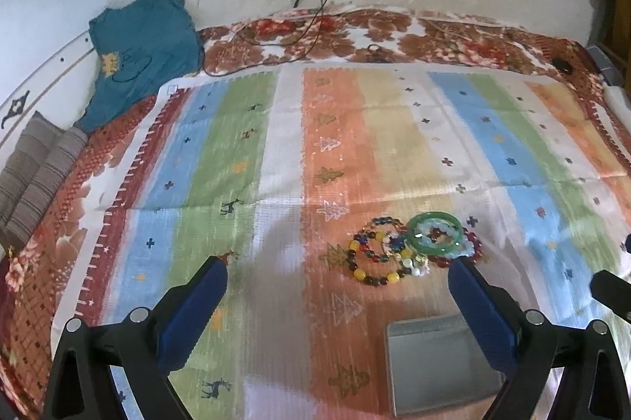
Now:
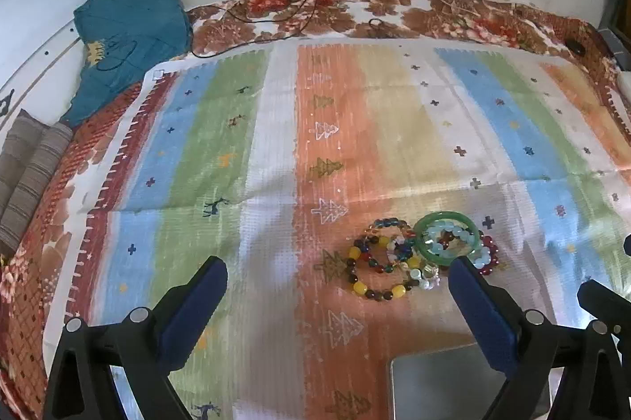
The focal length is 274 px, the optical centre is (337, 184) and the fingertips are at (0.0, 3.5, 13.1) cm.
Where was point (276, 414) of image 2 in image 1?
[283, 387]
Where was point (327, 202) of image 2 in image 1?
[331, 203]
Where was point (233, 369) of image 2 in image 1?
[245, 345]
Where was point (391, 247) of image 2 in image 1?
[386, 241]
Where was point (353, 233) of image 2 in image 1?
[353, 229]
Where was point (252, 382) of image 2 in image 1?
[262, 357]
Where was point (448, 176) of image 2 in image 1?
[437, 182]
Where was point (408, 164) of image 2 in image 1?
[401, 173]
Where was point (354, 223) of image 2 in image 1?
[354, 220]
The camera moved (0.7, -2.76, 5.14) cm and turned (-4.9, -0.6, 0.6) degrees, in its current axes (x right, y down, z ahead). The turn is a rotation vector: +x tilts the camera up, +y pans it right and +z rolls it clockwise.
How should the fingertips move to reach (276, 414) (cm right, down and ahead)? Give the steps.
In image 1: (283, 387)
Lens distortion: too large to triangulate
Depth by eye ≈ 18.1 cm
Right of the camera ≈ -5.7 cm
Down from the camera ≈ 21.3 cm
From the fingertips = (right, down, depth) − fingertips = (-5.7, 21.3, 18.1) − (0.0, 3.5, 13.1) = (-5.7, 17.8, 5.0) cm
Would closing now pinch that exact spot? no
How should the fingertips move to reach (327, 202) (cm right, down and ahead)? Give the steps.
In image 1: (331, 203)
Lens distortion: small
Without the rotation = (331, 203) rotated by (4.9, 0.6, -0.6) degrees = (334, 180)
Disparity in y = 180 − 202 = -22 px
Pixels from centre = 180 − 184 = -4 px
Depth = (focal length × move down − pixels from centre × move ahead) ÷ disparity = (274 × (-2.76) − (-4) × 5.14) ÷ (-22) = (-756.24 − (-20.56)) ÷ (-22) = -735.68 ÷ (-22) = 33.4 cm
Right of the camera = (x − centre x) × depth ÷ focal length = (327 − 337) × 33.4 ÷ 274 = -1.2 cm
Down from the camera = (y − centre y) × depth ÷ focal length = (202 − 184) × 33.4 ÷ 274 = 2.2 cm
From the fingertips = (right, down, depth) − fingertips = (-1.2, 2.2, 33.4) − (0.0, 3.5, 13.1) = (-1.2, -1.3, 20.3) cm
Would closing now pinch that exact spot? no
